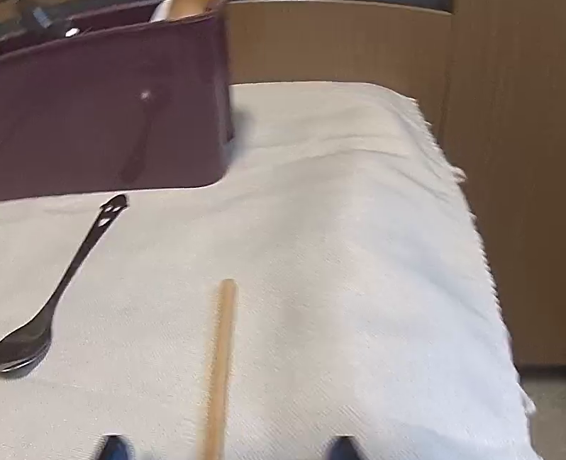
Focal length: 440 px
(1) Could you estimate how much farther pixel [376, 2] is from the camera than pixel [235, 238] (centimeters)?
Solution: 14.4 centimeters
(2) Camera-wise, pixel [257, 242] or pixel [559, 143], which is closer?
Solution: Pixel [257, 242]
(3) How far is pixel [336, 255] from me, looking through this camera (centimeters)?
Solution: 19.2 centimeters
